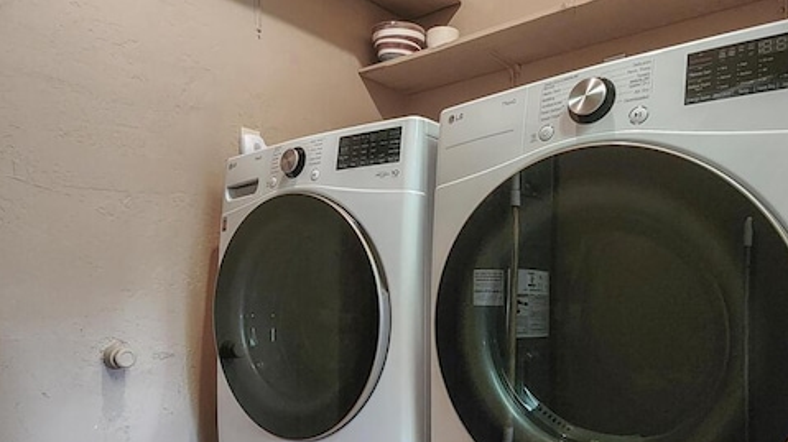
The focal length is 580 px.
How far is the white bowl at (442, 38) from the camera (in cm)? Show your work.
Opposite edges: (425, 41), (459, 32)
Physical span ≈ 11.8 cm
Span in pixels = √((459 − 425)² + (41 − 32)²) = 35 px
Distance = focal length × physical span ÷ span in pixels = 580 × 11.8 ÷ 35 = 195.5 cm
